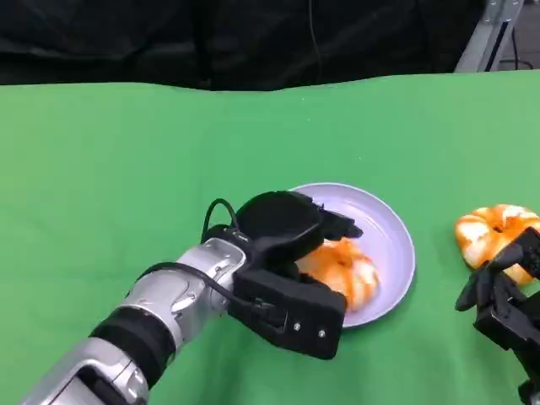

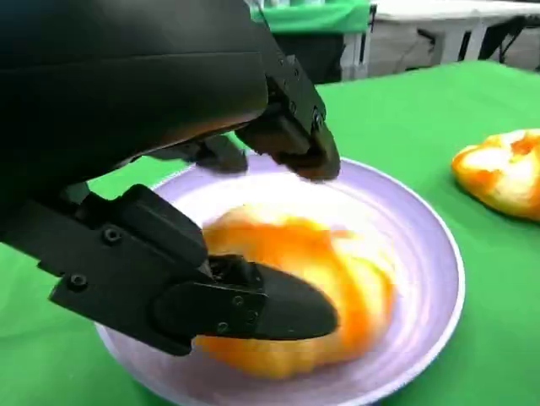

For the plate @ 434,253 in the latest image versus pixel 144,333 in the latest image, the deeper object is the plate @ 434,253 in the latest image.
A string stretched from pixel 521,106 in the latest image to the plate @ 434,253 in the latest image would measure 37.2 cm.
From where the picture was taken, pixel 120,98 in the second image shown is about 6.0 cm away.
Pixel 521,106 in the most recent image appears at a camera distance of 43.1 cm.
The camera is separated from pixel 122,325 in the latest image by 8.0 cm.
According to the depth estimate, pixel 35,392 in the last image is 14.8 cm from the camera.
